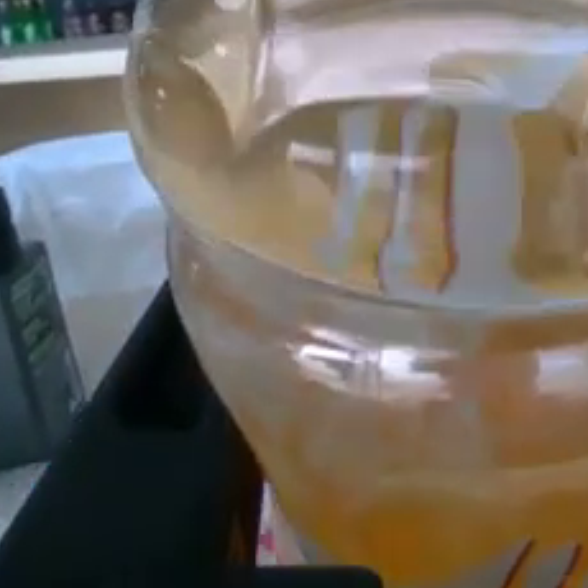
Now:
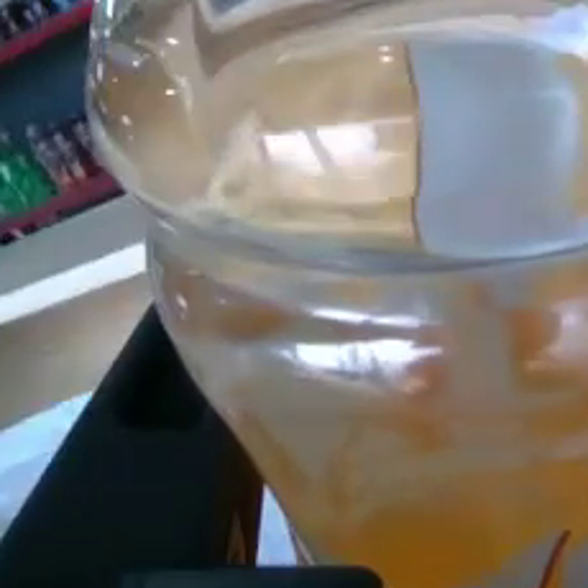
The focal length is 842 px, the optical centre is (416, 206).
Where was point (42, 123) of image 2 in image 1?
[81, 1]
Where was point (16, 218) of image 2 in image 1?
hidden
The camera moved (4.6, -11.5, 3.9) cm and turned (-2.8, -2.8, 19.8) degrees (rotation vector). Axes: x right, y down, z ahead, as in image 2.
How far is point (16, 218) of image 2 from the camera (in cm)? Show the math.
Match in image 1: hidden, so can't triangulate
Depth ≈ 210.3 cm
